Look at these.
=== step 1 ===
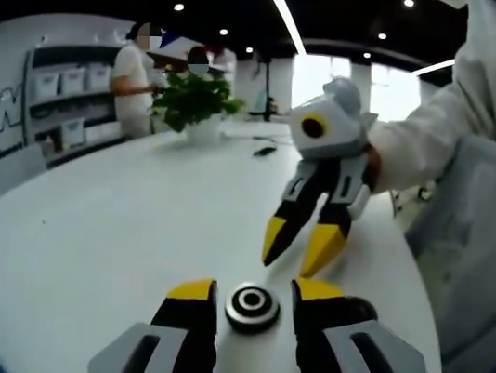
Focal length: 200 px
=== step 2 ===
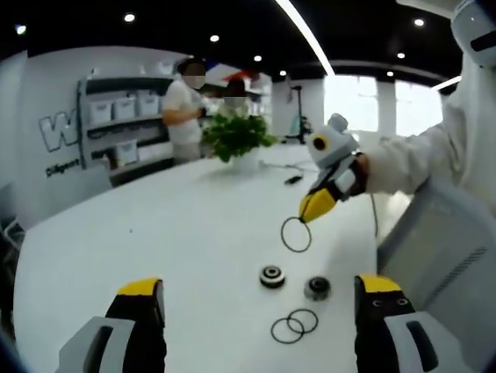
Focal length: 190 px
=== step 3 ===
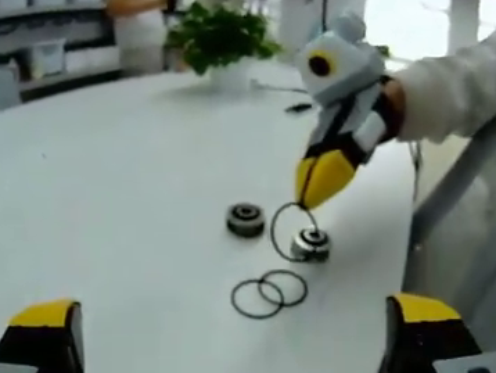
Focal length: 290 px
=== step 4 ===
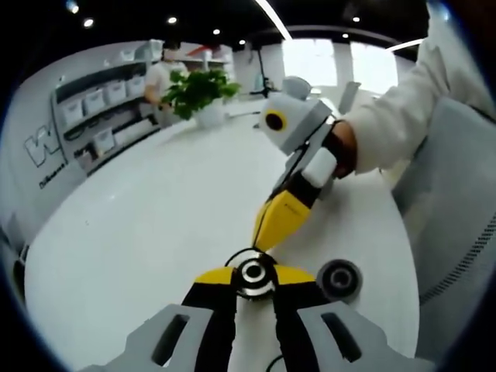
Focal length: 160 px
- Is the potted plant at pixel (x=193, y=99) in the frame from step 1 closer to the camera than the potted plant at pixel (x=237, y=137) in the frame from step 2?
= Yes.
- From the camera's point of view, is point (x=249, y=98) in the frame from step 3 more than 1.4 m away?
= No.
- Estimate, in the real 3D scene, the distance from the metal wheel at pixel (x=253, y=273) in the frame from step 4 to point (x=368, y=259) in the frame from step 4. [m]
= 0.118
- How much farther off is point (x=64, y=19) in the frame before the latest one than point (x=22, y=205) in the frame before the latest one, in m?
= 1.676
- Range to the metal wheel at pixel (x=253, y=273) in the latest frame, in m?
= 0.117
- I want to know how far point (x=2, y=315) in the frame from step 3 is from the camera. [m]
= 0.172
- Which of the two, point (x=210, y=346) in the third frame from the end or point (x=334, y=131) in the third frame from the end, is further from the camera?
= point (x=334, y=131) in the third frame from the end
